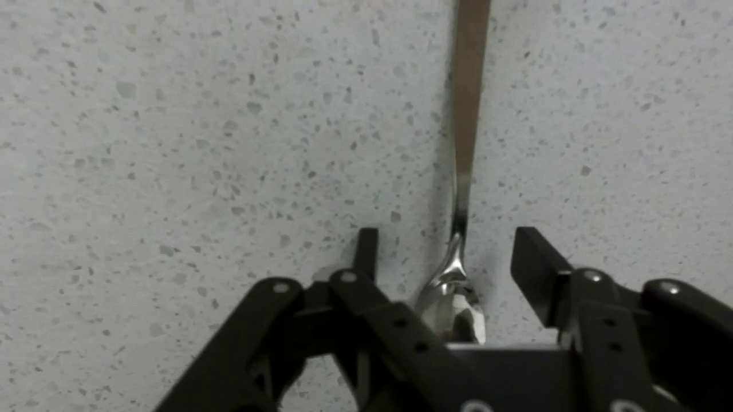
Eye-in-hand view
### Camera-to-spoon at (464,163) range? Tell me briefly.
About 161 millimetres from the camera.

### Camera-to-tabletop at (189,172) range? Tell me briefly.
About 143 millimetres from the camera.

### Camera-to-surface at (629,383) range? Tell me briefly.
About 74 millimetres from the camera.

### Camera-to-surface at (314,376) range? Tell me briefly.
About 181 millimetres from the camera.

